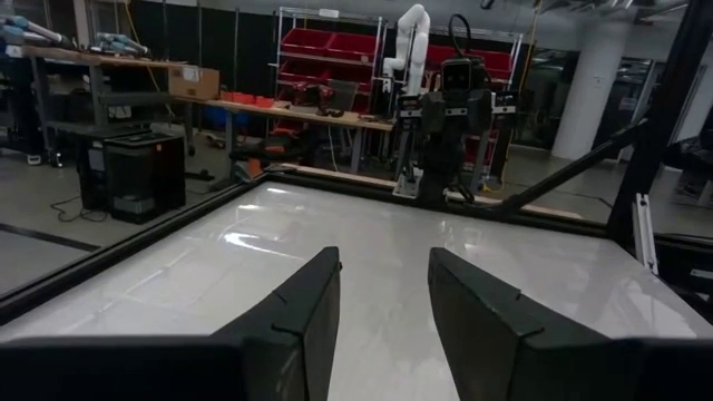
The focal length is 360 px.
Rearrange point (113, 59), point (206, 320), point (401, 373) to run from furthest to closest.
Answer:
point (113, 59), point (206, 320), point (401, 373)

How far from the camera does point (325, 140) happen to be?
11.144 ft

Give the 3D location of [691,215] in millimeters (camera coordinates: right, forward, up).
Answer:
(3195, 3431, -113)

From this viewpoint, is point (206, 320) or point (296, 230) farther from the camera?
point (296, 230)

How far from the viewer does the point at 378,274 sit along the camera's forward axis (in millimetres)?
485

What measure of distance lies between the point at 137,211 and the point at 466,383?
2835 mm

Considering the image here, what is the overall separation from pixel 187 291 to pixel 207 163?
3.530 m

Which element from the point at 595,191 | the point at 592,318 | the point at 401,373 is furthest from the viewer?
the point at 595,191

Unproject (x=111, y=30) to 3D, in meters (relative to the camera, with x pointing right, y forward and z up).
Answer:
(-2.495, 3.601, 1.749)

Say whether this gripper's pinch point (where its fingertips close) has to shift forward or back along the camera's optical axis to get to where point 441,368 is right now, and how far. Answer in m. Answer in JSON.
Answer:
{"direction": "forward", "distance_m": 0.226}

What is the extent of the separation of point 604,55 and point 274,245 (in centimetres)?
492.4

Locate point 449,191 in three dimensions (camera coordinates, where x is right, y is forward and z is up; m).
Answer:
(0.203, 0.809, 0.029)

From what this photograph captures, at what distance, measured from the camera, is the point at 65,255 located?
1949 millimetres

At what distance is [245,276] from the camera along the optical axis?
443 millimetres

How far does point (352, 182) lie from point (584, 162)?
1.576 ft

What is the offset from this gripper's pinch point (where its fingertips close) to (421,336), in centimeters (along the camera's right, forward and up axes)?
(5.5, 26.4, -11.9)

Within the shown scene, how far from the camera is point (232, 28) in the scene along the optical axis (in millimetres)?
3530

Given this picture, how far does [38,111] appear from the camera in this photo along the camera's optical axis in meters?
3.048

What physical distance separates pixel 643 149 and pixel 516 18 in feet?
13.537

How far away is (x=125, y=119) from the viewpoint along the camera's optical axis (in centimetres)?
326.5

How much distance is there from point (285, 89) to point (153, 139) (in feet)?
4.116

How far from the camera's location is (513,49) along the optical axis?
3.842 metres

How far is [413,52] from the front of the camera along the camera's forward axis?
257.3 centimetres

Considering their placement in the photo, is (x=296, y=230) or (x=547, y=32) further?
(x=547, y=32)

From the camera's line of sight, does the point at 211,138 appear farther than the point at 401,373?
Yes

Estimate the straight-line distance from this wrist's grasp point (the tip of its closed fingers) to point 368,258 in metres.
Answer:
0.418

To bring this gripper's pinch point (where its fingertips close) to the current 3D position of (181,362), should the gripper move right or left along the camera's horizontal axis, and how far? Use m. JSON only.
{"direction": "left", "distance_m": 0.027}
